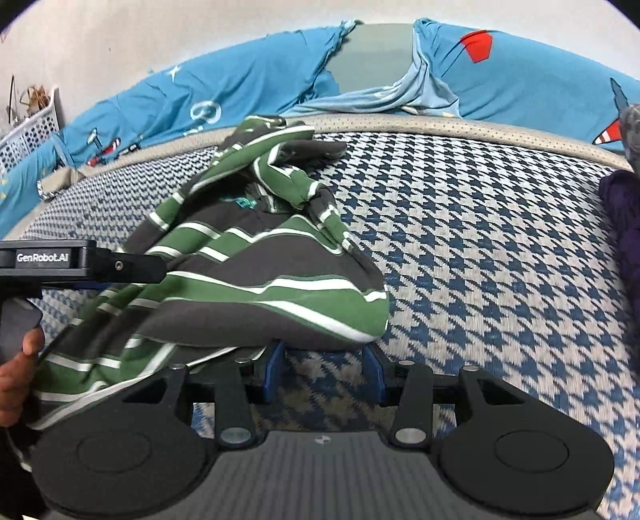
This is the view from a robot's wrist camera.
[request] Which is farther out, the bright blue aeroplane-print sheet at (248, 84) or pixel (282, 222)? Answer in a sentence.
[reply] The bright blue aeroplane-print sheet at (248, 84) sits farther back.
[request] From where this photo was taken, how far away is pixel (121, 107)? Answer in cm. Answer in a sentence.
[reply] It's about 48.5 cm away.
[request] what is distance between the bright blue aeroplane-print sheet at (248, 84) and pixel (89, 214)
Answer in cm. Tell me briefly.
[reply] roughly 36.1 cm
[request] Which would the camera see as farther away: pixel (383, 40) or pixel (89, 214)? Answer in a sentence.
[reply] It's pixel (89, 214).
